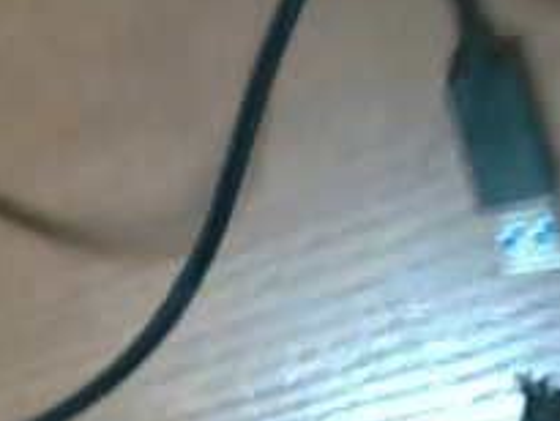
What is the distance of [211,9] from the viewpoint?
189mm

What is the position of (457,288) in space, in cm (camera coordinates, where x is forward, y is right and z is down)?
(18.8, 3.5, 1.6)

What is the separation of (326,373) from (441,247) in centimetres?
3.8

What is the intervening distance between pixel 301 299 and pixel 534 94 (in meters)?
0.064

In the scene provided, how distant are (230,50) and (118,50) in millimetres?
27

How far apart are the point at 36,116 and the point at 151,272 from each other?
0.046 metres

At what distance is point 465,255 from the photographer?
18.6cm

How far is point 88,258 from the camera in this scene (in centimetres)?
20.9

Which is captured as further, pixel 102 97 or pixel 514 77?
pixel 102 97

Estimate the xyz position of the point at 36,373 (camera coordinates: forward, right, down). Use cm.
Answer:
(22.0, -6.2, 4.1)

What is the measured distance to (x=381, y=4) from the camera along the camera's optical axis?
0.180m

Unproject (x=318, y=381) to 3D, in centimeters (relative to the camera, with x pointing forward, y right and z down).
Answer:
(20.0, 0.8, 3.7)

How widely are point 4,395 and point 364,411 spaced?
9.3 cm

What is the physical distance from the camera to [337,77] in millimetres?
185

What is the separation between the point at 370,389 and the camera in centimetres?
19.7

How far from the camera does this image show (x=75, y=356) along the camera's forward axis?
21.6 centimetres

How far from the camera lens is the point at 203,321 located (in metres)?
0.205

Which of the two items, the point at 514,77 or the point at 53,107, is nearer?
the point at 514,77

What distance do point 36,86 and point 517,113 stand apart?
10.7 centimetres

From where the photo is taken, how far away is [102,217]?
20.6 cm
